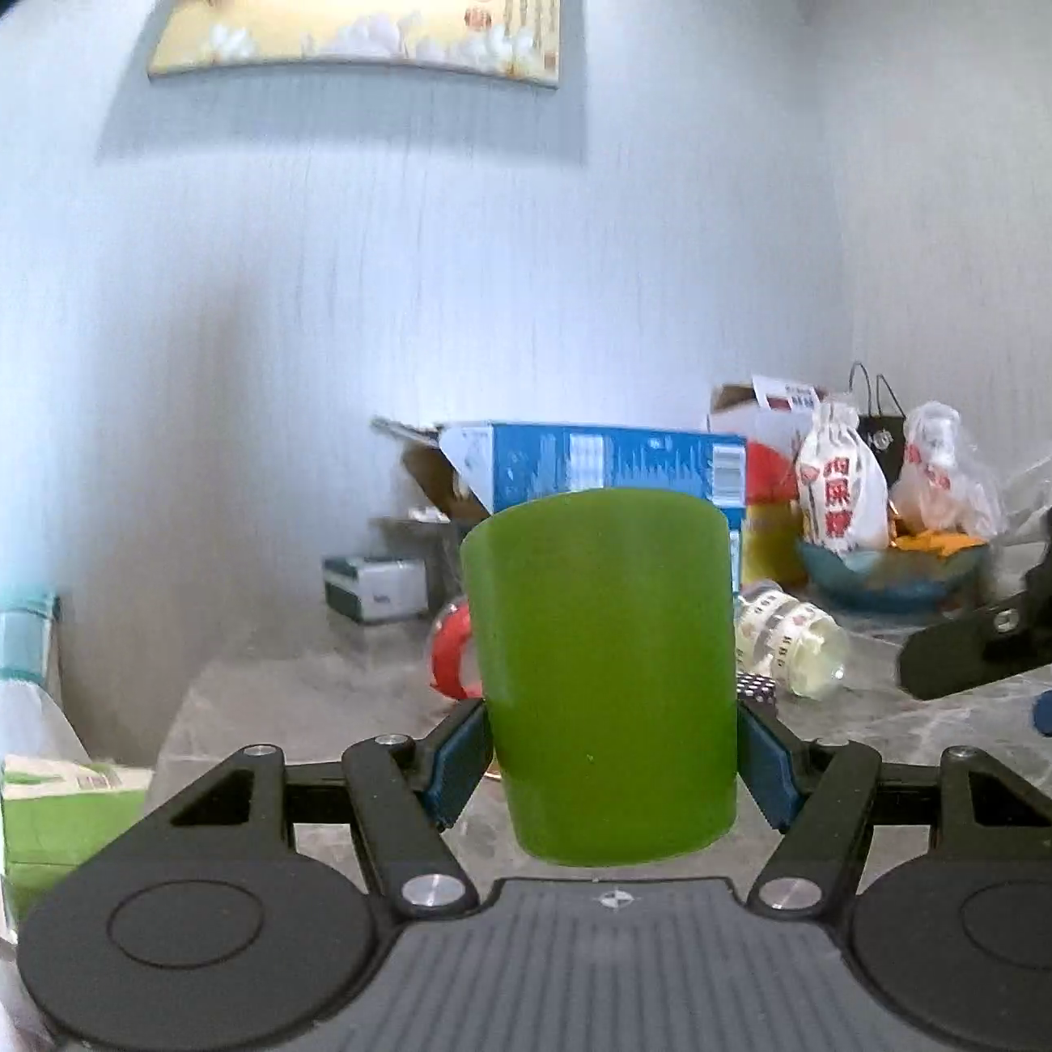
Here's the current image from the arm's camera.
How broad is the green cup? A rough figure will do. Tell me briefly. Edge to edge, the green cup spans 6 cm.
